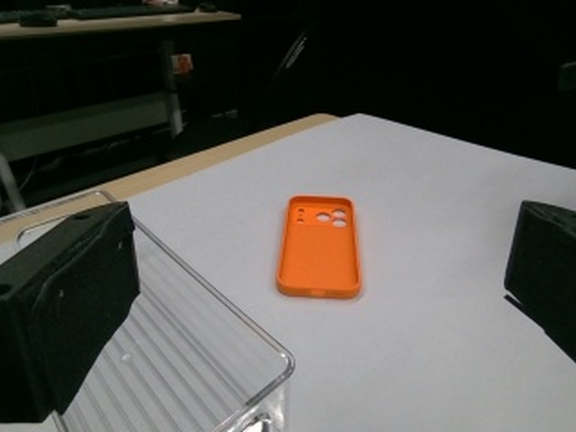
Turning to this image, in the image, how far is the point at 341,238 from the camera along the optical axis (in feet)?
1.344

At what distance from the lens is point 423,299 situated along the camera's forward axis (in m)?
0.335

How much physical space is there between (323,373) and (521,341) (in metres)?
0.157

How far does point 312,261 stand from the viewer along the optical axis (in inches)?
14.86

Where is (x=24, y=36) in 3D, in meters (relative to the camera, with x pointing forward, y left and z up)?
(0.951, 0.636, 0.433)

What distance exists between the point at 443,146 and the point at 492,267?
12.23 inches

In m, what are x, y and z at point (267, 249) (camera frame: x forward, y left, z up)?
(0.396, 0.021, -0.034)

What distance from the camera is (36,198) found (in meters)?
1.761

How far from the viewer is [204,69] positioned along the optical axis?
2.135m

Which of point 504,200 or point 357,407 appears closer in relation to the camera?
point 357,407

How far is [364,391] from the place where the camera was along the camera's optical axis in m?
0.261

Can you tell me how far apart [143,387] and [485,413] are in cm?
22.5

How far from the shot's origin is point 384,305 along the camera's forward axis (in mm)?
329

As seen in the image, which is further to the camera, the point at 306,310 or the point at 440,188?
the point at 440,188

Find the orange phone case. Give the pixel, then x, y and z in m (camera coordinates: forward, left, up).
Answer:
[321,245], at (0.398, -0.034, -0.030)

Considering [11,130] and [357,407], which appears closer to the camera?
[357,407]

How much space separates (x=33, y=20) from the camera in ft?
3.747

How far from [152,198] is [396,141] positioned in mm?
400
